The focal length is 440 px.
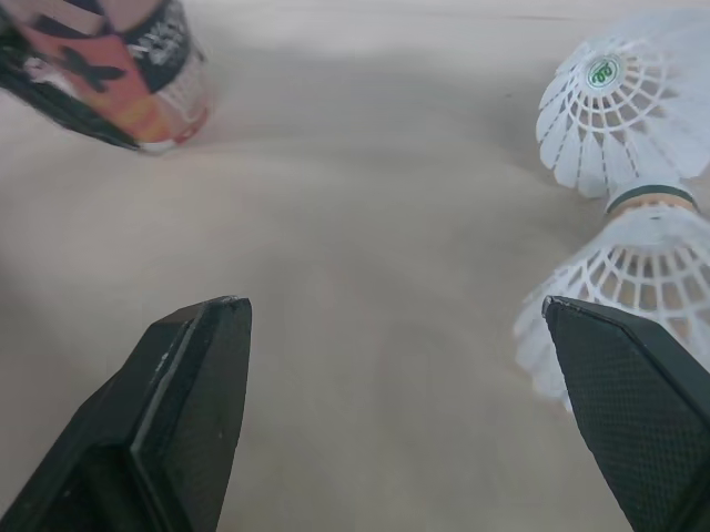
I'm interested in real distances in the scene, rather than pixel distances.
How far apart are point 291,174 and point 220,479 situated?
0.141 m

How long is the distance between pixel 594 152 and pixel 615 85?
2.7cm

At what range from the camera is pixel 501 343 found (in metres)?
0.124

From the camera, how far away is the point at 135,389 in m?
0.060

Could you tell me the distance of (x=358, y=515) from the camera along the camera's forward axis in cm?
9.8

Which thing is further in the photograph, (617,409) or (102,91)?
(102,91)

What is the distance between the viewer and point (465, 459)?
0.104 meters

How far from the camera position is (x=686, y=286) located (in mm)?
123

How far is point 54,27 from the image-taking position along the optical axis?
16.4 cm

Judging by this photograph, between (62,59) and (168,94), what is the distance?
0.044 metres

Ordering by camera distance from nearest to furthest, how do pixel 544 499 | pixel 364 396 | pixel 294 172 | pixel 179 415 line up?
pixel 179 415 → pixel 544 499 → pixel 364 396 → pixel 294 172

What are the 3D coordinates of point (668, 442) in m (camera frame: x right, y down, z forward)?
(0.045, 0.026, 0.063)

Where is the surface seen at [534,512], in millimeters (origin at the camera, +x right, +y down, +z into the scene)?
(37, 52, 90)

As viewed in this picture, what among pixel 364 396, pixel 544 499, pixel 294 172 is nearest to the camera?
pixel 544 499

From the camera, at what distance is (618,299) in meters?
0.127

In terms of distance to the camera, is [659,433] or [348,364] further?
[348,364]

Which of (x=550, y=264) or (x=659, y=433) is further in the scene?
(x=550, y=264)

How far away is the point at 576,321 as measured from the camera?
3.49 inches

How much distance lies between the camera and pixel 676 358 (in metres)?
0.066

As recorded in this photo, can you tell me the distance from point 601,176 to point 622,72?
0.136 ft

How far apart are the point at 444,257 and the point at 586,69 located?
0.322 feet

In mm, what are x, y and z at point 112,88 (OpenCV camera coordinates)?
(-112, -82, 195)

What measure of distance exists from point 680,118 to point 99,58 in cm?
22.4
